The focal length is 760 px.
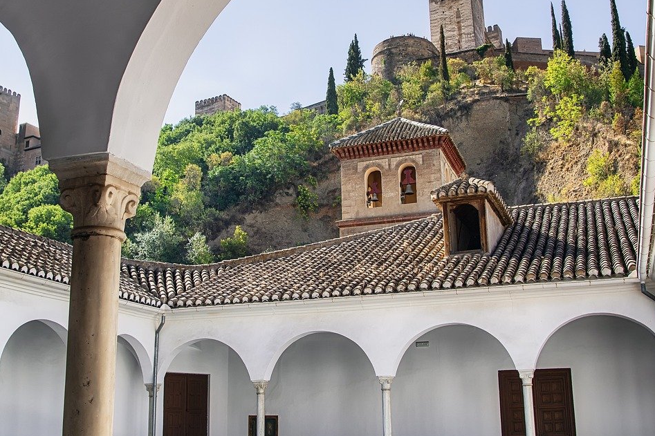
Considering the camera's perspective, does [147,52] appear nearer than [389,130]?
Yes

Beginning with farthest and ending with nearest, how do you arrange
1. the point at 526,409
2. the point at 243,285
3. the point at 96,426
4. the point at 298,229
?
the point at 298,229 > the point at 243,285 > the point at 526,409 > the point at 96,426

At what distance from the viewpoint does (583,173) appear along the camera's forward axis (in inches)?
1562

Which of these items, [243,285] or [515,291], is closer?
[515,291]

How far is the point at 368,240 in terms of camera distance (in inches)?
674

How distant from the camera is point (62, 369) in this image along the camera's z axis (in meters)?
14.5

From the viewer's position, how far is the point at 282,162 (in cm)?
4867

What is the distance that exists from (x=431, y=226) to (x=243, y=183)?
3308 centimetres

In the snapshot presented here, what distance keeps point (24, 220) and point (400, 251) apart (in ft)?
137

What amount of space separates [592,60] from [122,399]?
4939 centimetres

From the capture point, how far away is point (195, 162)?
5600cm

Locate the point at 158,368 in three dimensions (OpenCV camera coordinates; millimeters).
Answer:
(-3237, 2895, 14696)

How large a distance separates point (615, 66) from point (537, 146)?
610cm

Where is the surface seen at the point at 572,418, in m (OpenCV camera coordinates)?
(4.45, 3.65, 13.65)

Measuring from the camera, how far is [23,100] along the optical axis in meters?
75.2

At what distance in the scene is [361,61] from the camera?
6154cm

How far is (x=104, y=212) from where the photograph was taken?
395cm

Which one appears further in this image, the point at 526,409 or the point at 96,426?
the point at 526,409

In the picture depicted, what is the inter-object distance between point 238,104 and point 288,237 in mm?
30186

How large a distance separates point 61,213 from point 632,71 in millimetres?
36285

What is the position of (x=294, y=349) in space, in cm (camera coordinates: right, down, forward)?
(-70, 279, 1617)

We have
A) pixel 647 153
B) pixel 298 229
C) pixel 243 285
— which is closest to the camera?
pixel 647 153

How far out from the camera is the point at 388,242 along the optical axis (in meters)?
16.5
